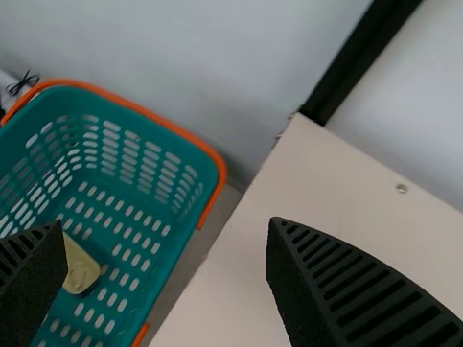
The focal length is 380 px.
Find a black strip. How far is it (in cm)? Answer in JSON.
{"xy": [385, 16], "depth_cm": 35.4}
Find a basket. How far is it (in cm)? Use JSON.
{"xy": [85, 158], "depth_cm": 62.6}
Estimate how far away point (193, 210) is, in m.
0.46
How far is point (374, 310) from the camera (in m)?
0.09
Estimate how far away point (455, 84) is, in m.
0.41
